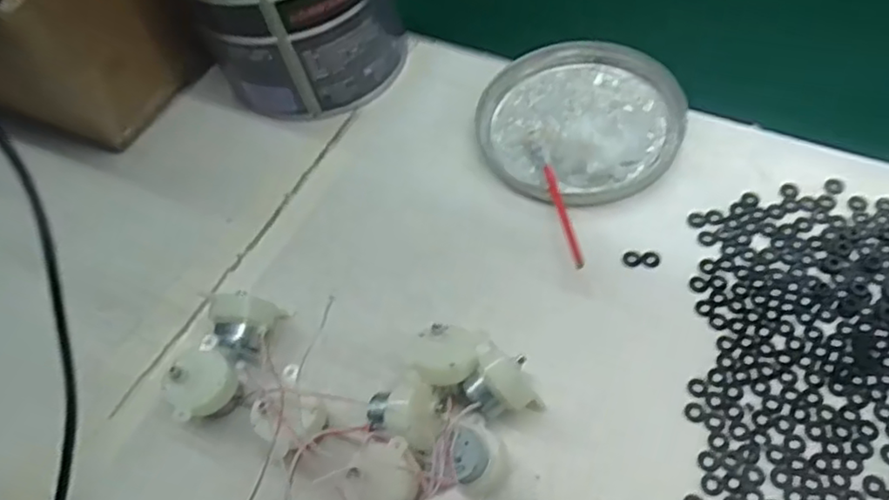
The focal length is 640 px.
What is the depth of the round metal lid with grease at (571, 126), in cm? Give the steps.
Endpoints: (474, 123), (687, 123)
Actual size ≈ 13.8 cm
Size in pixels = 687 - 474 = 213 px
Depth = focal length · actual size / size in pixels = 640 · 13.8 / 213 = 41.5 cm
